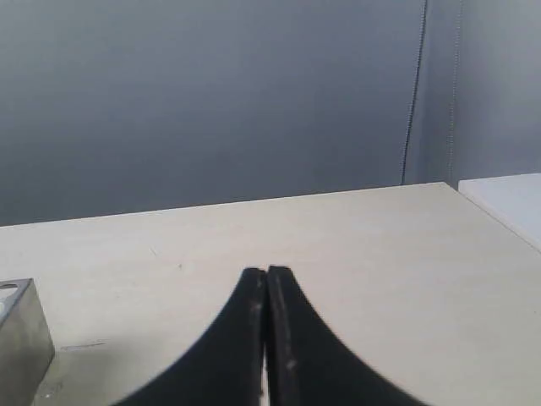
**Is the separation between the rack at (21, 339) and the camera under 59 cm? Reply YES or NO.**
YES

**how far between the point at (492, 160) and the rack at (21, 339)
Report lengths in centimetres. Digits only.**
88.2

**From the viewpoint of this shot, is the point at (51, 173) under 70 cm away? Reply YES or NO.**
NO

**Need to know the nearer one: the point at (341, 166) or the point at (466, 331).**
point at (466, 331)

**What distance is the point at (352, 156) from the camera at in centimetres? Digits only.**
98.8

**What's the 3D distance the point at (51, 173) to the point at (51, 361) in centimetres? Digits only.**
59.7

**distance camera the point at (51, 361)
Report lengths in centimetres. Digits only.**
39.5

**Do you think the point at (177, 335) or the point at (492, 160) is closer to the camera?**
point at (177, 335)

